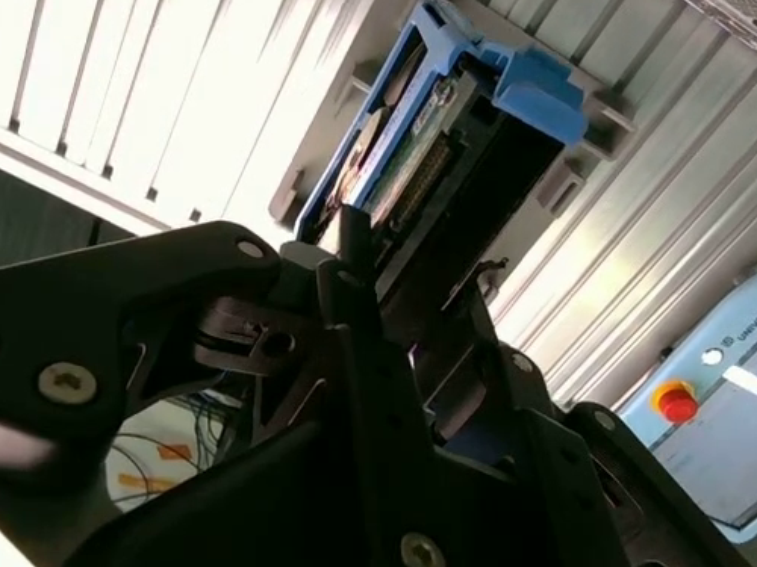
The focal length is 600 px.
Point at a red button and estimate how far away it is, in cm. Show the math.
Position in the image: (677, 404)
Edges: (659, 405), (697, 405)
Size in pixels = 697 - 659 = 38 px
Actual size ≈ 3.1 cm
Depth = focal length × actual size / size in pixels = 600 × 3.1 / 38 = 48.9 cm
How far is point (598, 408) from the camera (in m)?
0.12
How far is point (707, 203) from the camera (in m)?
0.48
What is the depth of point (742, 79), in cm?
42.6
